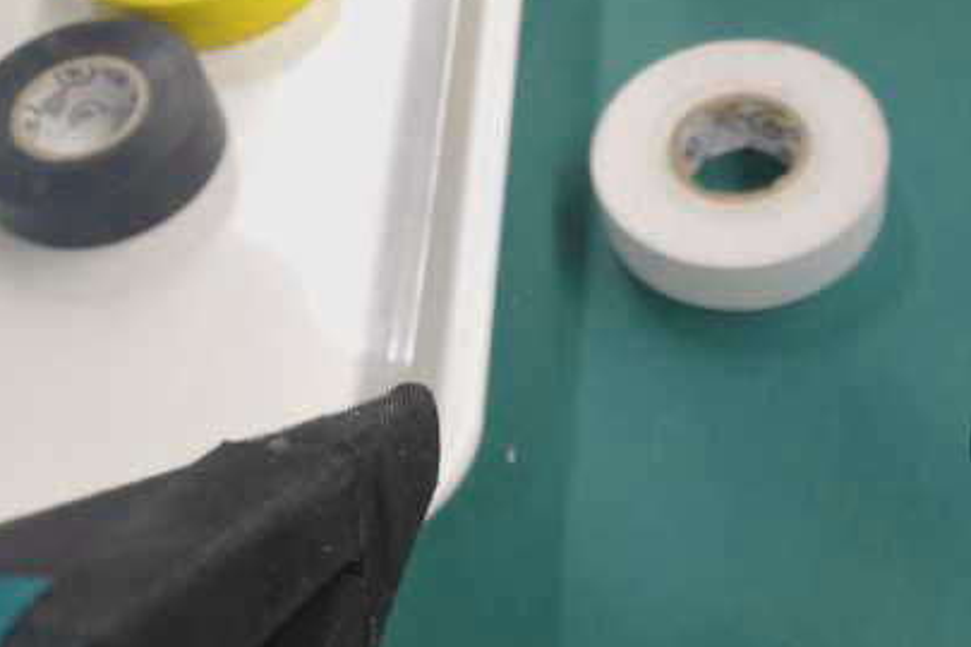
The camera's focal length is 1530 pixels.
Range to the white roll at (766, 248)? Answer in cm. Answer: roughly 37.1 cm
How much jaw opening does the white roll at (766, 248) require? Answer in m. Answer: roughly 0.074 m
